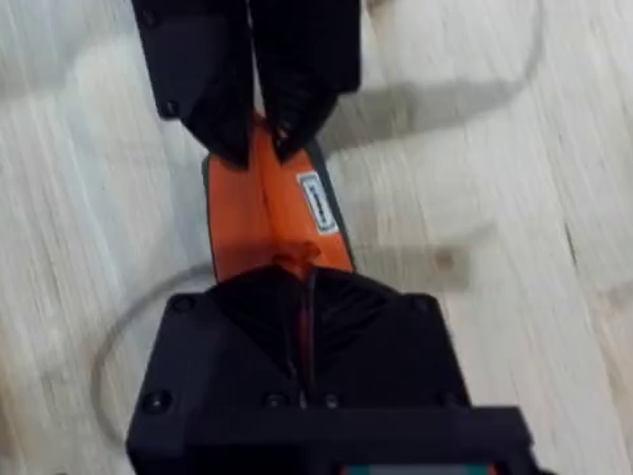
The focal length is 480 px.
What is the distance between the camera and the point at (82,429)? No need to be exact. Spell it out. three hundred seventeen millimetres
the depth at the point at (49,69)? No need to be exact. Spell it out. three hundred thirteen millimetres
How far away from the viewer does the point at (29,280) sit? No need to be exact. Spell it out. three hundred fourteen millimetres
